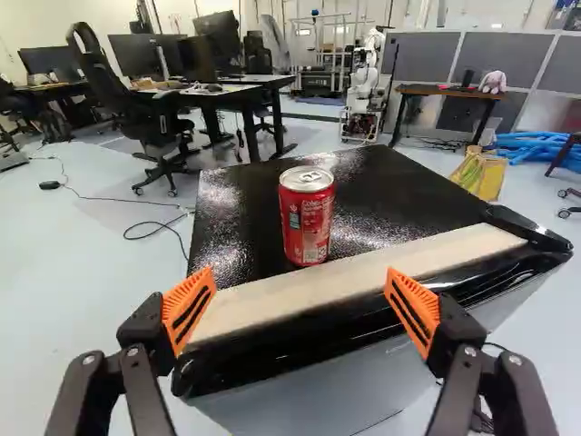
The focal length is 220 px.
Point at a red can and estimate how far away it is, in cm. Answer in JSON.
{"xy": [305, 186], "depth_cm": 20.4}
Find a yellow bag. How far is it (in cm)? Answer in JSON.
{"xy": [478, 174], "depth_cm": 177.8}
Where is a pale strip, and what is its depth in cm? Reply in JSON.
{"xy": [255, 303], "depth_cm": 22.2}
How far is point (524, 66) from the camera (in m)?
2.280
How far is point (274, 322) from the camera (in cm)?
20.9
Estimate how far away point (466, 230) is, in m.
0.301
